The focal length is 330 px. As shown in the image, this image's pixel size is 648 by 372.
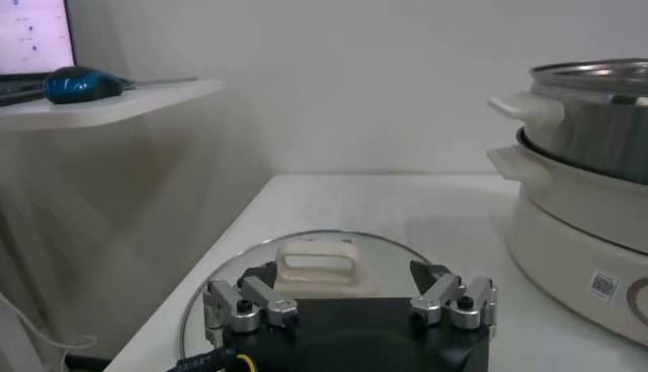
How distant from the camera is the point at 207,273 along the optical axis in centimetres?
41.4

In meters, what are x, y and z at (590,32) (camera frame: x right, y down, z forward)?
(0.443, -0.263, 0.554)

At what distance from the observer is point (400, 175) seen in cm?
68.3

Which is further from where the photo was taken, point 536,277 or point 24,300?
point 24,300

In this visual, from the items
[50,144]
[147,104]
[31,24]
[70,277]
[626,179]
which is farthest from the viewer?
[70,277]

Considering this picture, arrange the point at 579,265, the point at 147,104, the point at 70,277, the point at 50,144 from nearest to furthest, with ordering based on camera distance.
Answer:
the point at 579,265, the point at 147,104, the point at 50,144, the point at 70,277

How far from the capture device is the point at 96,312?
998 millimetres

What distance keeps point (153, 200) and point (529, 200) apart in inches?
31.05

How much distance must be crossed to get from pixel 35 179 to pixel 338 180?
30.73 inches

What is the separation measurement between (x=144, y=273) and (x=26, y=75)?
53.4 cm

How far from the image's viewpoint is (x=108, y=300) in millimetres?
969

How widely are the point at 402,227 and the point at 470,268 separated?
12.0 centimetres

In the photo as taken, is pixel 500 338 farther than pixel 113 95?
No

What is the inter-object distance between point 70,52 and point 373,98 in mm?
574

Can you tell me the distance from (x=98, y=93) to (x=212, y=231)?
0.489 metres

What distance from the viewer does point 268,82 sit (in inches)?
26.17

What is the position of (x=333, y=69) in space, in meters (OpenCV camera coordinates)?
(0.012, -0.230, 0.637)

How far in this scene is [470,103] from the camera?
0.624 metres

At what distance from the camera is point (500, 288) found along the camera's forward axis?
1.174ft

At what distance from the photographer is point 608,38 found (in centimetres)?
55.4

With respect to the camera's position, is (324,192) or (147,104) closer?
(147,104)

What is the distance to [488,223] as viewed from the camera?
1.599 feet

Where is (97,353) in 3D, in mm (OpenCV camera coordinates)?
(-747, 534, 1071)
